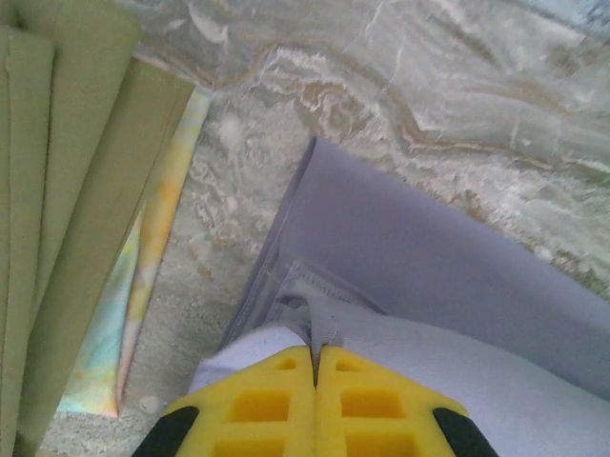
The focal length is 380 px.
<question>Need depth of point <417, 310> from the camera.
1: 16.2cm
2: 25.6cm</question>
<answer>2</answer>
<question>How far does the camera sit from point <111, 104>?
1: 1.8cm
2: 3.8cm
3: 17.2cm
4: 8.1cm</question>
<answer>3</answer>
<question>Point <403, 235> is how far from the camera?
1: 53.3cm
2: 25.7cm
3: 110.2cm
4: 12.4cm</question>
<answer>2</answer>
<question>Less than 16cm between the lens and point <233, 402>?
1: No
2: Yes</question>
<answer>2</answer>
